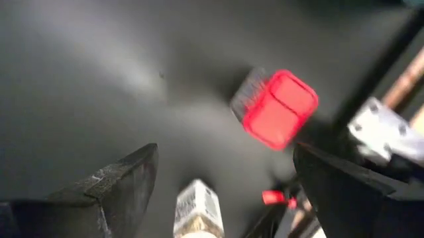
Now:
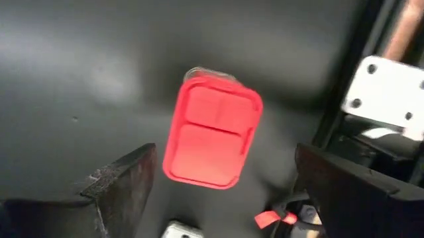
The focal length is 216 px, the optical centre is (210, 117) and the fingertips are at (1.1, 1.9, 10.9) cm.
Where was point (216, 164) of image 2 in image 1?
[279, 129]
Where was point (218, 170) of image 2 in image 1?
[281, 133]
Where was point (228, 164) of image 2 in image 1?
[286, 131]
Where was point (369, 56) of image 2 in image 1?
[374, 99]
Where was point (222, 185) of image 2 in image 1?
[275, 145]
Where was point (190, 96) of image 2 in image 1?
[281, 82]
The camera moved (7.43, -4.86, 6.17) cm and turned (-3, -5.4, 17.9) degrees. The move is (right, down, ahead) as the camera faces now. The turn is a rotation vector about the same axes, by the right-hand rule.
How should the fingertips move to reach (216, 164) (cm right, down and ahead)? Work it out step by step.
Same point in image 1: (279, 129)
Lens distortion: small
Corrected for the turn = (279, 129) rotated by (3, 5.4, -17.9) degrees = (301, 92)
Shift in x = 301 - 216 = 85 px
Pixels from centre = 301 - 210 = 91 px
Depth = (focal length · move right - pixels from centre · move ahead) / shift = (216 · 7.43 - 91 · 6.17) / 85 = (1604.88 - 561.47) / 85 = 1043.41 / 85 = 12.3 cm
Right of the camera = (x - centre x) · depth / focal length = (216 - 210) · 12.3 / 216 = 0.3 cm
Down from the camera = (y - centre y) · depth / focal length = (164 - 117) · 12.3 / 216 = 2.7 cm
Offset = (right, down, depth) - fingertips = (0.3, 2.7, 12.3) - (1.1, 1.9, 10.9) = (-0.8, 0.8, 1.4) cm
Between the fingers? maybe
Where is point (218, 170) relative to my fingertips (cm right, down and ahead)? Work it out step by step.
Same point in image 1: (281, 133)
Lens distortion: small
Corrected for the turn = (281, 133) rotated by (3, 5.4, -17.9) degrees = (304, 96)
Shift in x = 304 - 218 = 86 px
Pixels from centre = 304 - 210 = 94 px
Depth = (focal length · move right - pixels from centre · move ahead) / shift = (216 · 7.43 - 94 · 6.17) / 86 = (1604.88 - 579.98) / 86 = 1024.9 / 86 = 11.9 cm
Right of the camera = (x - centre x) · depth / focal length = (218 - 210) · 11.9 / 216 = 0.4 cm
Down from the camera = (y - centre y) · depth / focal length = (170 - 117) · 11.9 / 216 = 2.9 cm
Offset = (right, down, depth) - fingertips = (0.4, 2.9, 11.9) - (1.1, 1.9, 10.9) = (-0.7, 1.0, 1.0) cm
Between the fingers? maybe
